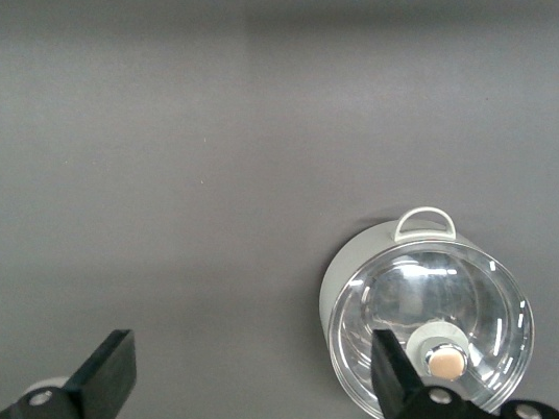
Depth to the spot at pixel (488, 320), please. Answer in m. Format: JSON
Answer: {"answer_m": 0.542}
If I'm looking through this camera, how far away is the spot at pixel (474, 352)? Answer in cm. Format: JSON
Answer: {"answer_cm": 54.5}
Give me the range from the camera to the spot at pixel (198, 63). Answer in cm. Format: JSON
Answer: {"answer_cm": 57.0}
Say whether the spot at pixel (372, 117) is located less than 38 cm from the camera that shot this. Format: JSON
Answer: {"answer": false}
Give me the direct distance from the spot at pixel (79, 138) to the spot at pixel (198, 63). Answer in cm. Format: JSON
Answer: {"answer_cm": 21.1}
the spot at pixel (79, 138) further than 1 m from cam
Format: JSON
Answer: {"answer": false}
